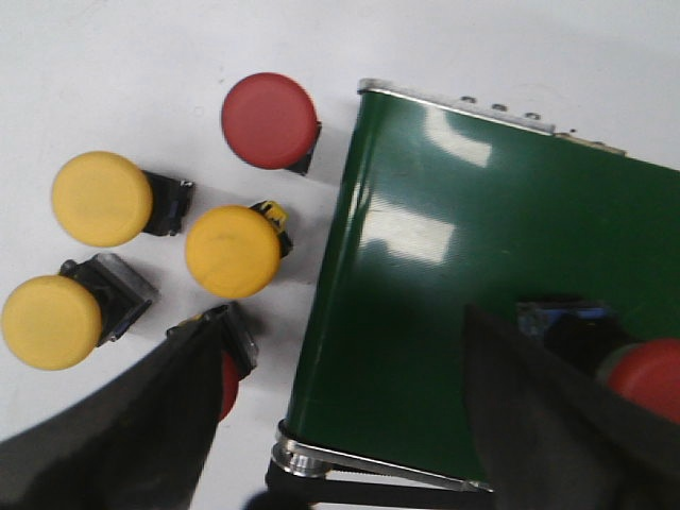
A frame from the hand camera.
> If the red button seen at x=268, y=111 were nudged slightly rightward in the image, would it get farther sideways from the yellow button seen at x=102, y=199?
yes
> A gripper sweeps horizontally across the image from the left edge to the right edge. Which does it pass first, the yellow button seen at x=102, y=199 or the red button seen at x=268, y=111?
the yellow button
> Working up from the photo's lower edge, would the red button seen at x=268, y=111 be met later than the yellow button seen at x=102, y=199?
yes
